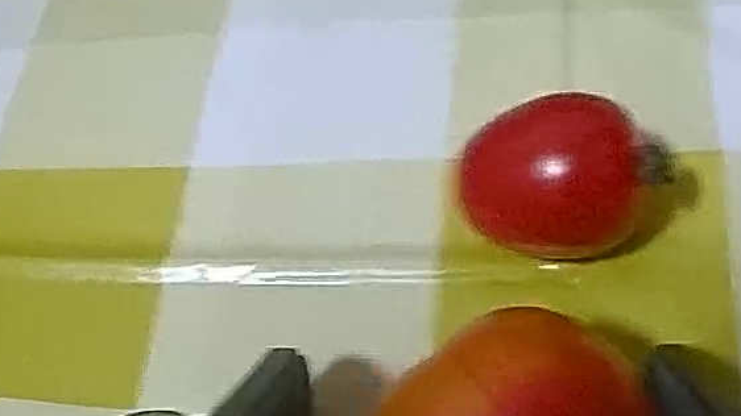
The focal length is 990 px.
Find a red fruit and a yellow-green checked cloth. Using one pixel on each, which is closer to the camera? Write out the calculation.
Red fruit: pixel (555, 177), depth ≈ 17.0 cm
Yellow-green checked cloth: pixel (145, 129), depth ≈ 21.6 cm
Depths: 17.0 < 21.6
Closer to the camera: red fruit
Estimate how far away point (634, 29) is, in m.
0.21
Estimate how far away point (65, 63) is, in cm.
23.2
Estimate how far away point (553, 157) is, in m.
0.17
